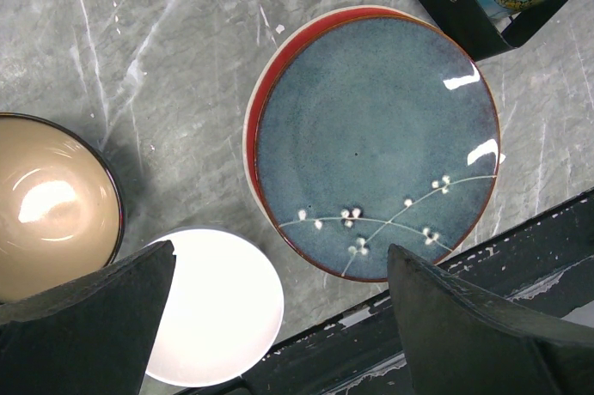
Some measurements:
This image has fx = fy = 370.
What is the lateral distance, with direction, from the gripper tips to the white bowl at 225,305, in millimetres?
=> left by 44 millimetres
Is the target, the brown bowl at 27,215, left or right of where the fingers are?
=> left
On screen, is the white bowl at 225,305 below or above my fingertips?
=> below
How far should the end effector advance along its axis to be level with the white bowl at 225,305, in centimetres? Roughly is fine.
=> 4 centimetres
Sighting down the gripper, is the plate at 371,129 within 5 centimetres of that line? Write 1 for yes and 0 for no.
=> 0
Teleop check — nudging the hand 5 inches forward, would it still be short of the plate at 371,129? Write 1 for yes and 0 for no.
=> 1
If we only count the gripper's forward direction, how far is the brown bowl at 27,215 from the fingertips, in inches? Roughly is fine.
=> 3 inches
